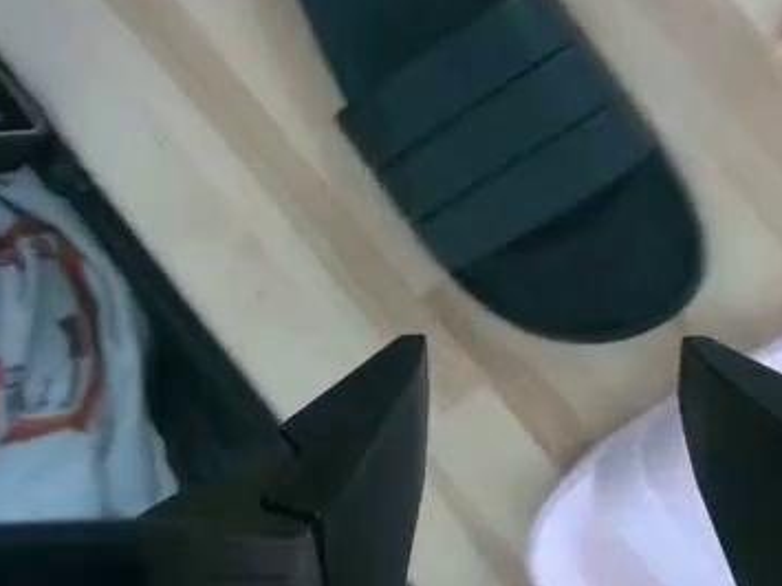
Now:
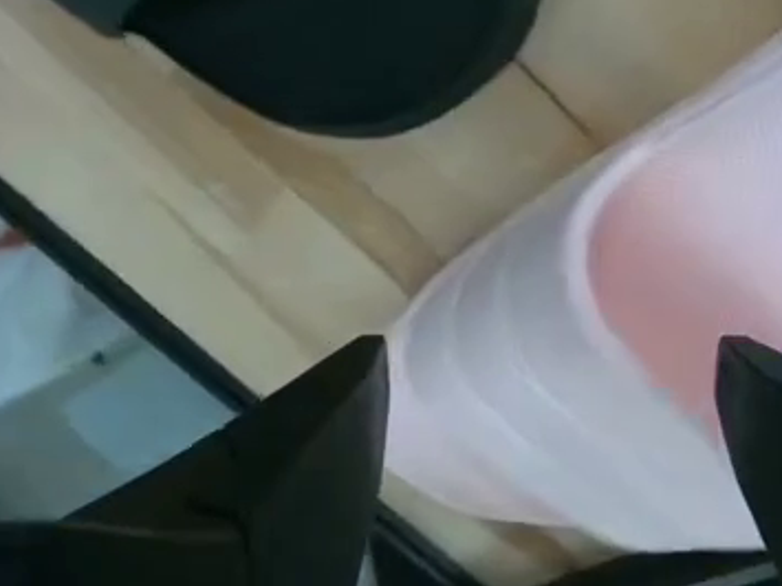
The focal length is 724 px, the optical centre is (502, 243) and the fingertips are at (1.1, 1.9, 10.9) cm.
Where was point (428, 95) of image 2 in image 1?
[626, 324]
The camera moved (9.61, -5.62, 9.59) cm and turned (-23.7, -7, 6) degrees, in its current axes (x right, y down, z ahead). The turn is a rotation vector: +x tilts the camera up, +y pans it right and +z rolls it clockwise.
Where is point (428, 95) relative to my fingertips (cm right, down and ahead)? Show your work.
Same point in image 1: (626, 324)
Lens distortion: small
Without the rotation = (626, 324) rotated by (23.7, 7, -6) degrees = (720, -5)
Disparity in x = 720 - 428 = 292 px
Pixels from centre = 720 - 502 = 218 px
Depth = (focal length · move right - pixels from centre · move ahead) / disparity = (724 · 9.61 - 218 · 9.59) / 292 = (6957.64 - 2090.62) / 292 = 4867.02 / 292 = 16.7 cm
Right of the camera = (x - centre x) · depth / focal length = (428 - 502) · 16.7 / 724 = -1.7 cm
Down from the camera = (y - centre y) · depth / focal length = (95 - 243) · 16.7 / 724 = -3.4 cm
From the fingertips = (right, down, depth) - fingertips = (-1.7, -3.4, 16.7) - (1.1, 1.9, 10.9) = (-2.8, -5.3, 5.8) cm
Between the fingers? no
